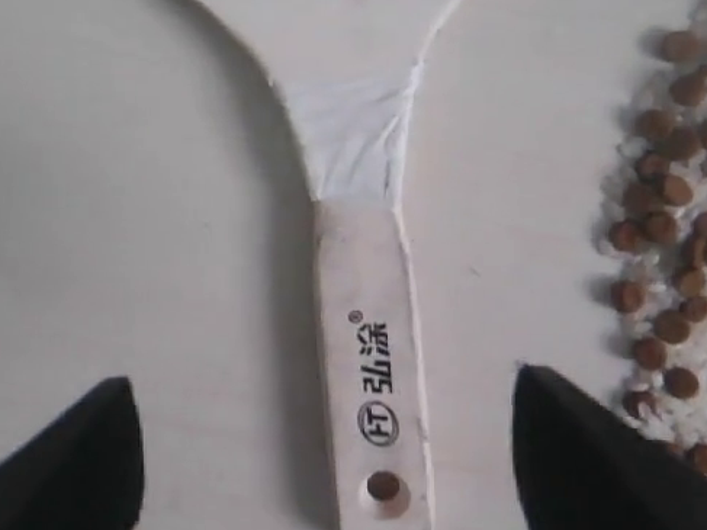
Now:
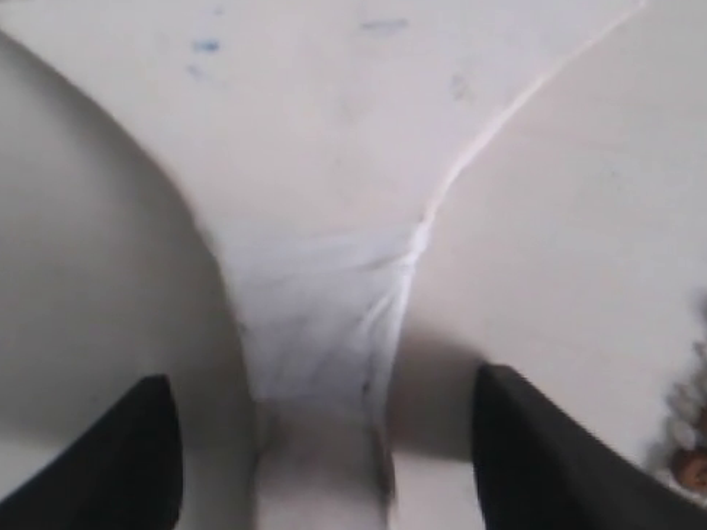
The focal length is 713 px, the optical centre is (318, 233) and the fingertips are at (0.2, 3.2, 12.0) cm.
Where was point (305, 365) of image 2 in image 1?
[344, 171]
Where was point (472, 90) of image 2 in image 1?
out of view
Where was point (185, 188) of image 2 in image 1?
[260, 55]
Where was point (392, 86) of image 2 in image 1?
out of view
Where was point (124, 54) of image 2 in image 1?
out of view
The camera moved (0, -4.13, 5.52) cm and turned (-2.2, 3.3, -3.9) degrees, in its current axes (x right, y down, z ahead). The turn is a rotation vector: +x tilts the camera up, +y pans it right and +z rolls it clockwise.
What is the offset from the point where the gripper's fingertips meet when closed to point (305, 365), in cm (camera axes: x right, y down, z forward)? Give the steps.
In image 1: (344, 171)
Lens distortion: small
Without the rotation = (344, 171) rotated by (2.2, -3.3, 3.9) degrees = (308, 144)
Shift in y = 144 - 365 = -221 px
Pixels from centre = 144 - 233 = -89 px
Depth = (focal length * move down - pixels from centre * move ahead) / shift = (713 * (-4.13) - (-89) * 5.52) / (-221) = (-2944.69 - (-491.28)) / (-221) = -2453.41 / (-221) = 11.1 cm
Right of the camera = (x - centre x) * depth / focal length = (305 - 318) * 11.1 / 713 = -0.2 cm
Down from the camera = (y - centre y) * depth / focal length = (365 - 233) * 11.1 / 713 = 2.1 cm
From the fingertips = (right, down, depth) - fingertips = (-0.2, 2.1, 11.1) - (0.2, 3.2, 12.0) = (-0.4, -1.1, -0.9) cm
Between the fingers? maybe
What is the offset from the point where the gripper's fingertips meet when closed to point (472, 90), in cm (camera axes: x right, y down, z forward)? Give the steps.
In image 1: out of view, so can't triangulate
Depth by eye ~ 10.2 cm
Right of the camera = (x - centre x) * depth / focal length = (472 - 318) * 10.2 / 713 = 2.2 cm
Down from the camera = (y - centre y) * depth / focal length = (90 - 233) * 10.2 / 713 = -2.0 cm
From the fingertips = (right, down, depth) - fingertips = (2.2, -2.0, 10.2) - (0.2, 3.2, 12.0) = (2.0, -5.2, -1.8) cm
Between the fingers? no
